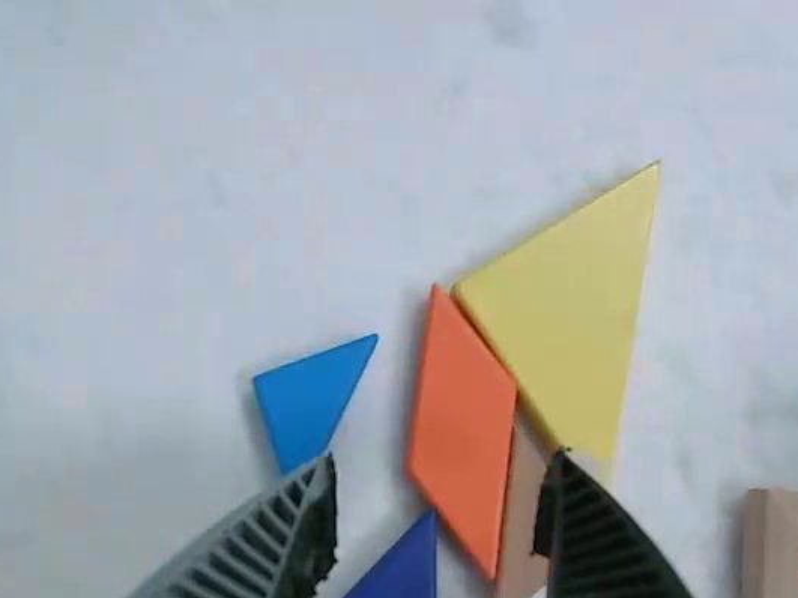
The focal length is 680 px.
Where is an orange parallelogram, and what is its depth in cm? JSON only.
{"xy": [465, 428], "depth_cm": 16.7}
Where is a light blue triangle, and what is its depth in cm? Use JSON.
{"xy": [308, 397], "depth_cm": 16.8}
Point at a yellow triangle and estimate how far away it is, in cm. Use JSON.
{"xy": [571, 308], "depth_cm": 17.3}
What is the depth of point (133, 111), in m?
0.19
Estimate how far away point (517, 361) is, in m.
0.17
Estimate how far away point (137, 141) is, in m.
0.19
